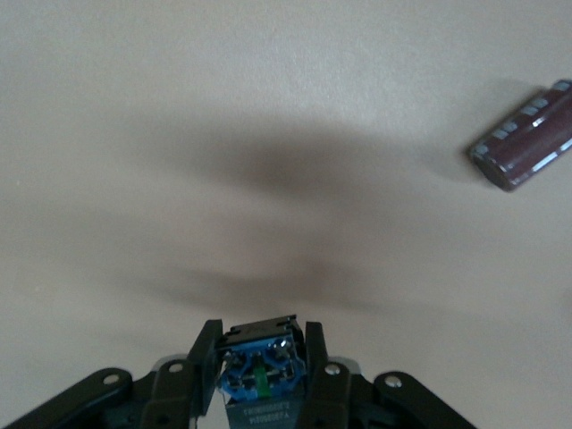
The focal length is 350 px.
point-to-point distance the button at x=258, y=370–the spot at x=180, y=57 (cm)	16.6
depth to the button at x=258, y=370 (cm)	14.0
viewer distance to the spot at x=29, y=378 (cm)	26.3
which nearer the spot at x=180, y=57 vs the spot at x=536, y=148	spot at x=536, y=148
